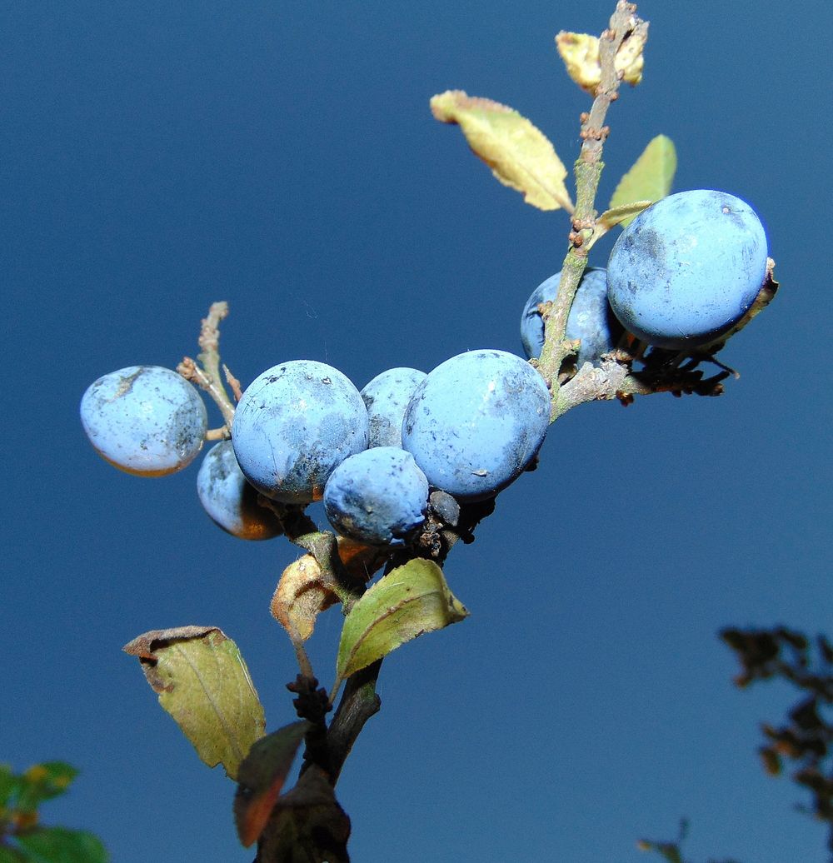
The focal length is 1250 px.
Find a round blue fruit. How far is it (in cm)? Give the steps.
Position in the image: (687, 269)
Endpoints: (625, 328), (749, 207)
Apparent size = √((749 − 625)² + (328 − 207)²) = 173 px
Physical size ≈ 1.5 cm
Distance from the camera = focal length × physical size / apparent size = 1250 × 1.5 / 173 = 10.8 cm
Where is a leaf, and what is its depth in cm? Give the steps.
Position in the image: (203, 690)
Endpoints: (162, 630), (246, 754)
Apparent size = √((246 − 162)² + (754 − 630)²) = 150 px
Physical size ≈ 1.4 cm
Distance from the camera = focal length × physical size / apparent size = 1250 × 1.4 / 150 = 11.7 cm
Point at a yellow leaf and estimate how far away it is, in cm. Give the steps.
Position in the image: (508, 147)
Endpoints: (441, 93), (572, 206)
Apparent size = √((572 − 441)² + (206 − 93)²) = 173 px
Physical size ≈ 1.6 cm
Distance from the camera = focal length × physical size / apparent size = 1250 × 1.6 / 173 = 11.6 cm
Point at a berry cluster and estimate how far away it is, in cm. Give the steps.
Position in the image: (438, 408)
Endpoints: (127, 471), (765, 268)
Apparent size = √((765 − 127)² + (471 − 268)²) = 670 px
Physical size ≈ 5.9 cm
Distance from the camera = focal length × physical size / apparent size = 1250 × 5.9 / 670 = 11.0 cm
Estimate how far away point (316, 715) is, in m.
0.107
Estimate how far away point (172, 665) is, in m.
0.115
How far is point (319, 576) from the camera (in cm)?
11.8
